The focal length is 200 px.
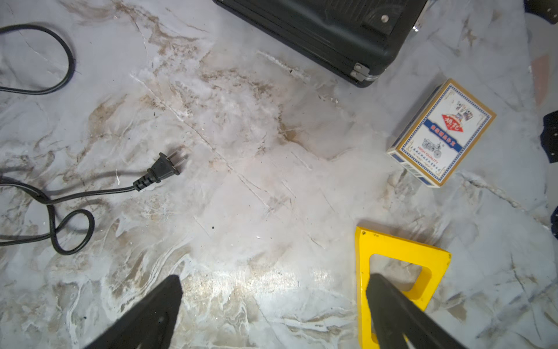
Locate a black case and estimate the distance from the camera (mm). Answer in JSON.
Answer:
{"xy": [316, 30], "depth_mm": 179}

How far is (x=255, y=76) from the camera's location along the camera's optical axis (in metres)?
0.229

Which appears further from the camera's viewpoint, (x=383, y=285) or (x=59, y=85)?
(x=59, y=85)

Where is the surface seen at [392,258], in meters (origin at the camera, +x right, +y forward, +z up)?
(0.129, 0.213, -0.087)

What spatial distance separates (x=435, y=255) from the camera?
0.658 ft

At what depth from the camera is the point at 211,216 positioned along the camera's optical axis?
232mm

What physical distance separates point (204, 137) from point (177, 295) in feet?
0.566

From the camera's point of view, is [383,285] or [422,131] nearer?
[383,285]

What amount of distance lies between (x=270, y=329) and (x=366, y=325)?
10.7cm

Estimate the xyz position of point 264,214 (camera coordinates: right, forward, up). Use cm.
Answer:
(-1.3, 22.9, -4.5)

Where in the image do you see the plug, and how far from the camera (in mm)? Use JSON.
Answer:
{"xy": [160, 170], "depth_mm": 221}

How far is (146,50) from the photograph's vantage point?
0.236m

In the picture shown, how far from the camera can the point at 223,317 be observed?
0.232m

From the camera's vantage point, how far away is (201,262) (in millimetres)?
233

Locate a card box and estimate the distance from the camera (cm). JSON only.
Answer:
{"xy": [440, 133], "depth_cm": 19.9}

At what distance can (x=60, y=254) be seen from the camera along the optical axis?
0.787 ft

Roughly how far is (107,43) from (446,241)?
45.3cm

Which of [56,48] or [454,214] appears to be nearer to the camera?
[454,214]

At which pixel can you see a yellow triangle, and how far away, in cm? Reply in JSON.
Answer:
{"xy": [402, 249], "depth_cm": 20.3}

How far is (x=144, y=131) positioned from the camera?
0.236 m

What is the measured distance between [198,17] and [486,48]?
0.326 meters
